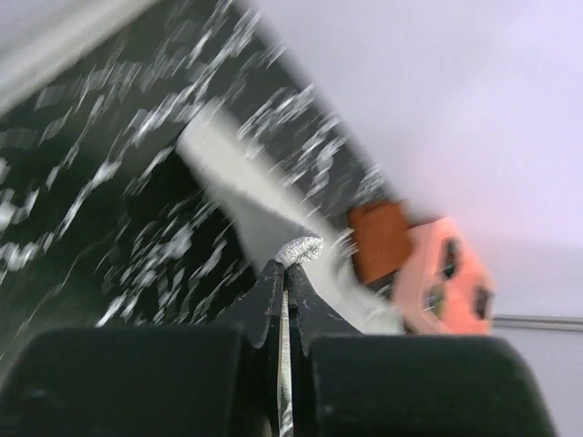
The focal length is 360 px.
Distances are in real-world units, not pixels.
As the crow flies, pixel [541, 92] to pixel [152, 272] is 619mm.
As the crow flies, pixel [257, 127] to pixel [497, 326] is 903mm.
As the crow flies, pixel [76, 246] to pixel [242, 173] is 271mm.
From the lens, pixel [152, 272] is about 462mm away.
